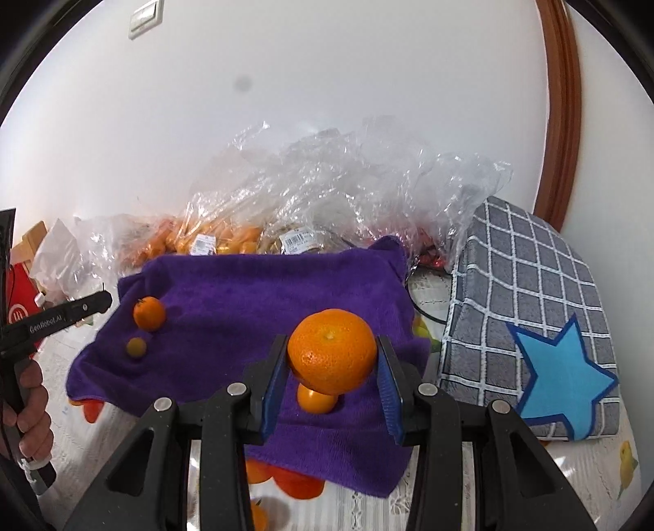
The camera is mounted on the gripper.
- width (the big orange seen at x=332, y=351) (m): 0.038
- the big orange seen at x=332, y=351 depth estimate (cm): 9.9
